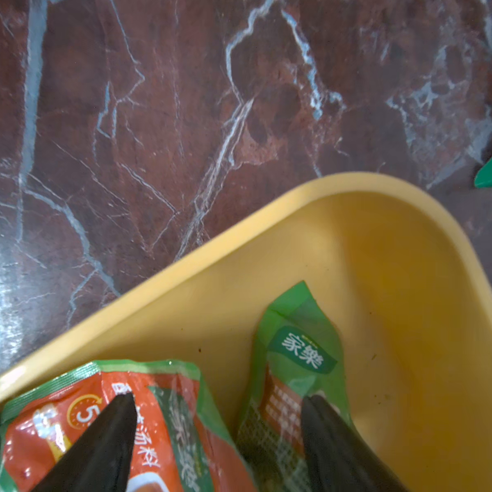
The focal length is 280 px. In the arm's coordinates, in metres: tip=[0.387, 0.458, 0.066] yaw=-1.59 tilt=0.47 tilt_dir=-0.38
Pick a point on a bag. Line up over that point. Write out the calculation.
Bag: pixel (185, 456)
Spot straight below the gripper: (201, 348)
Offset right in the image ≈ -0.011 m
Offset up in the image ≈ -0.023 m
Image right, in the arm's axes = (cos(yaw), sin(yaw)) = (cos(-1.59), sin(-1.59)) = (-0.019, -1.000)
Image up, in the arm's axes = (-sin(yaw), cos(yaw)) = (1.000, -0.019)
Move = offset right · image right + offset up · image up = -0.011 · (-0.019, -1.000) + (-0.023) · (1.000, -0.019) = (-0.023, 0.011) m
Goal = tip + move = (0.387, 0.458) + (-0.023, 0.011) = (0.364, 0.469) m
Length of the move = √((-0.023)² + 0.011²) = 0.025 m
Lined up already (within 0.02 m)? 0.025 ≥ 0.02, so no
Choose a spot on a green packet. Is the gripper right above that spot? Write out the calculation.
Green packet: pixel (297, 351)
Spot straight below the gripper: (201, 348)
Offset right in the image ≈ 0.042 m
Offset up in the image ≈ 0.006 m
Image right, in the arm's axes = (cos(yaw), sin(yaw)) = (cos(-1.59), sin(-1.59)) = (-0.019, -1.000)
Image up, in the arm's axes = (-sin(yaw), cos(yaw)) = (1.000, -0.019)
Move = offset right · image right + offset up · image up = 0.042 · (-0.019, -1.000) + 0.006 · (1.000, -0.019) = (0.005, -0.042) m
Goal = tip + move = (0.387, 0.458) + (0.005, -0.042) = (0.392, 0.416) m
Length of the move = √(0.005² + (-0.042)²) = 0.042 m
Lined up (within 0.02 m)? 0.042 ≥ 0.02, so no
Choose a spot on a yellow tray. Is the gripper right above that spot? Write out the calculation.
Yellow tray: pixel (423, 373)
Spot straight below the gripper: (201, 348)
Offset right in the image ≈ 0.105 m
Offset up in the image ≈ -0.006 m
Image right, in the arm's axes = (cos(yaw), sin(yaw)) = (cos(-1.59), sin(-1.59)) = (-0.019, -1.000)
Image up, in the arm's axes = (-sin(yaw), cos(yaw)) = (1.000, -0.019)
Move = offset right · image right + offset up · image up = 0.105 · (-0.019, -1.000) + (-0.006) · (1.000, -0.019) = (-0.008, -0.105) m
Goal = tip + move = (0.387, 0.458) + (-0.008, -0.105) = (0.379, 0.353) m
Length of the move = √((-0.008)² + (-0.105)²) = 0.105 m
Lined up (within 0.02 m)? 0.105 ≥ 0.02, so no
